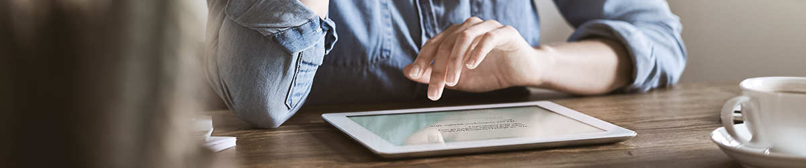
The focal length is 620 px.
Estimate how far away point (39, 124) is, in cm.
19.9
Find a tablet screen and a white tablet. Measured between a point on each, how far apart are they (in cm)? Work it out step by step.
Tablet screen: at (471, 125), depth ≈ 55.9 cm
White tablet: at (474, 128), depth ≈ 54.4 cm
Difference across the image ≈ 0.2 cm
Depth difference = 55.9 − 54.4 = 1.5 cm
Distance = √(difference across the image² + depth difference²) = √(0.2² + 1.5²) = 1.5 cm
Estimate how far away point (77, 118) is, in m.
0.202
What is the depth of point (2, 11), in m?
0.194
